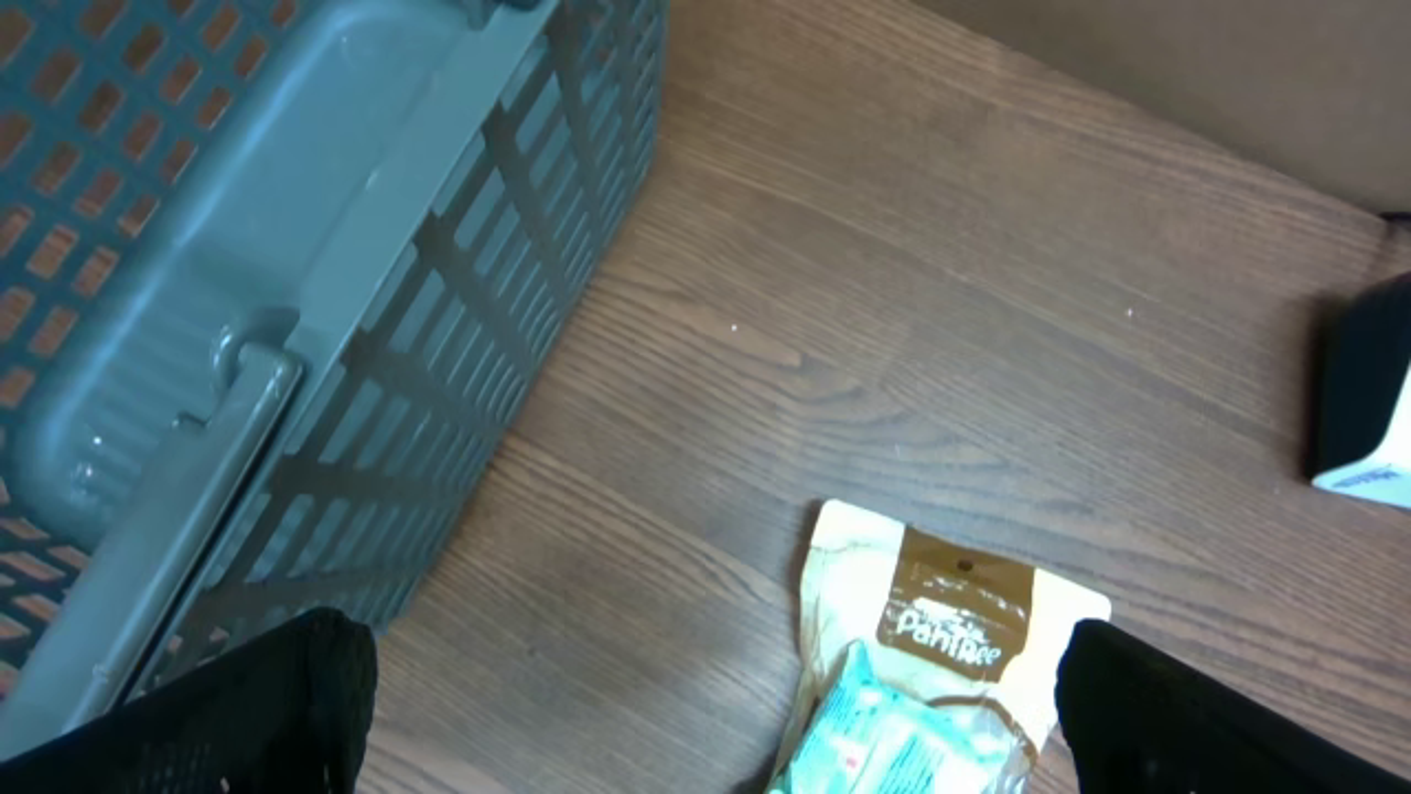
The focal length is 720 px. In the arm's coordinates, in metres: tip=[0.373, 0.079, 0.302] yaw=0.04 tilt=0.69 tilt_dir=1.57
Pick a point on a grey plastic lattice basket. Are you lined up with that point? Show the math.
Grey plastic lattice basket: pixel (320, 184)
Spot straight below the gripper: (686, 587)
Gap right in the image ≈ -0.220 m
Gap up in the image ≈ 0.228 m
Image right, in the arm's axes = (cos(yaw), sin(yaw)) = (cos(0.04), sin(0.04)) = (0.999, 0.040)
Image up, in the arm's axes = (-sin(yaw), cos(yaw)) = (-0.040, 0.999)
Move = gap right × image right + gap up × image up = -0.220 × (0.999, 0.040) + 0.228 × (-0.040, 0.999) = (-0.229, 0.219) m
Target = tip + move = (0.373, 0.079) + (-0.229, 0.219) = (0.144, 0.298) m
Length of the move = √((-0.229)² + 0.219²) = 0.317 m
Lined up (within 0.02 m)? 0.317 ≥ 0.02, so no
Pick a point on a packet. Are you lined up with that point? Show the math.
Packet: pixel (938, 620)
Spot straight below the gripper: (686, 587)
Gap right in the image ≈ 0.123 m
Gap up in the image ≈ -0.014 m
Image right, in the arm's axes = (cos(yaw), sin(yaw)) = (cos(0.04), sin(0.04)) = (0.999, 0.040)
Image up, in the arm's axes = (-sin(yaw), cos(yaw)) = (-0.040, 0.999)
Move = gap right × image right + gap up × image up = 0.123 × (0.999, 0.040) + (-0.014) × (-0.040, 0.999) = (0.123, -0.009) m
Target = tip + move = (0.373, 0.079) + (0.123, -0.009) = (0.496, 0.070) m
Length of the move = √(0.123² + (-0.009)²) = 0.123 m
Lined up (within 0.02 m)? 0.123 ≥ 0.02, so no
